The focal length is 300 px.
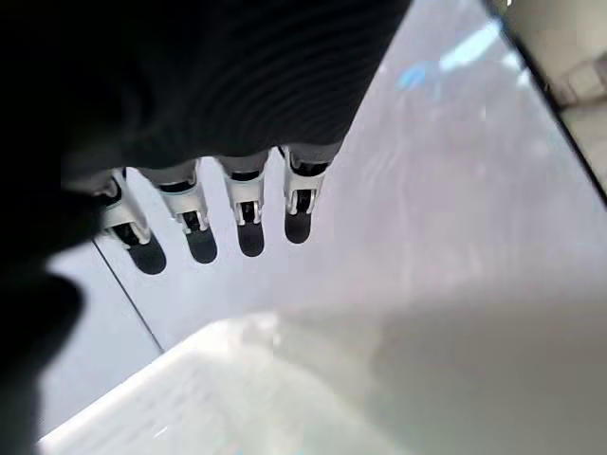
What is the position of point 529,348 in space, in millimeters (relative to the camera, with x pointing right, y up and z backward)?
(151, -67, -188)

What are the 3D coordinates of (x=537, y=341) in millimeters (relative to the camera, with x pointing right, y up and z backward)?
(157, -63, -190)

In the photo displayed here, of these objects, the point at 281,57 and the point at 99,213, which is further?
the point at 99,213

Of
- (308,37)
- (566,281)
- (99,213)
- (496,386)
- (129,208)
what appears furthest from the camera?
(566,281)

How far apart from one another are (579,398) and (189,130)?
0.719 feet

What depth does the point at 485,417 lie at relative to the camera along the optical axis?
15.8 centimetres

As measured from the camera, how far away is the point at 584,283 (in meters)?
0.225

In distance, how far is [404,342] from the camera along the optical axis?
228mm

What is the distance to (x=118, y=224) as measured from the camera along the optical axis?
0.127 metres

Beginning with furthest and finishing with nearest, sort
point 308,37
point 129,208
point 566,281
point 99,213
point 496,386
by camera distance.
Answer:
point 566,281 > point 496,386 > point 129,208 > point 99,213 > point 308,37

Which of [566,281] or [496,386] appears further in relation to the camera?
[566,281]

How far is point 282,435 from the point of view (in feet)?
0.607

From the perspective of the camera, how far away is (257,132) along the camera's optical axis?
70 mm

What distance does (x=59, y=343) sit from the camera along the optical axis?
70 mm

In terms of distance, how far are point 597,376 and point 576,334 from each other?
3.4 centimetres

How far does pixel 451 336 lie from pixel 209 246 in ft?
0.596

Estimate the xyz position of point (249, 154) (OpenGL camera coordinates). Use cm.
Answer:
(-1.1, 2.4, -8.3)

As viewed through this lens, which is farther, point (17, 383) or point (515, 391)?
point (515, 391)

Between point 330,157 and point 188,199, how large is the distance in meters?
0.072

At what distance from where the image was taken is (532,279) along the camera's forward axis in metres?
0.249

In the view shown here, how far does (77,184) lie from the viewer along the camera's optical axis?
64 mm

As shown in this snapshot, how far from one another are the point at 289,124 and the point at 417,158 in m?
0.326
